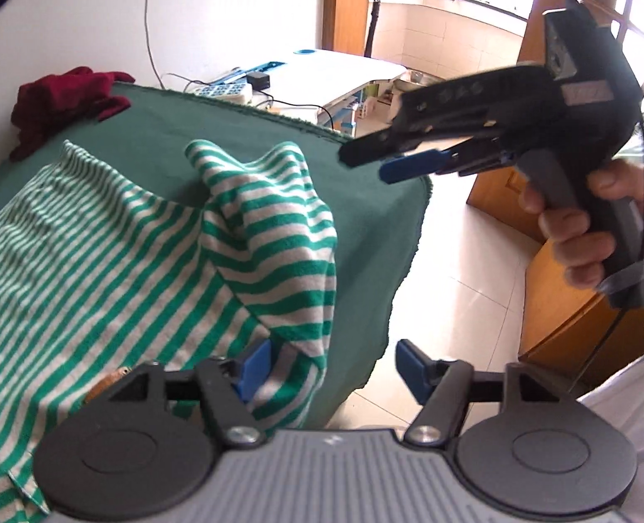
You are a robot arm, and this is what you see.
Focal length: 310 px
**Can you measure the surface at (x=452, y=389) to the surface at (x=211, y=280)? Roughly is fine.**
7 in

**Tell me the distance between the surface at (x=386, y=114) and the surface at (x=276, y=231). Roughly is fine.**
86 in

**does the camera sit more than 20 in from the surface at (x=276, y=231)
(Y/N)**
N

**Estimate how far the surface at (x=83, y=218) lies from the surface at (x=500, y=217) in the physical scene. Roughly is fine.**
67 in

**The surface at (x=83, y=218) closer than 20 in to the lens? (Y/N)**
Y

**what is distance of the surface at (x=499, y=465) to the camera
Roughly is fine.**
2 in

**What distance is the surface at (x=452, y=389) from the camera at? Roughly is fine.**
3 in

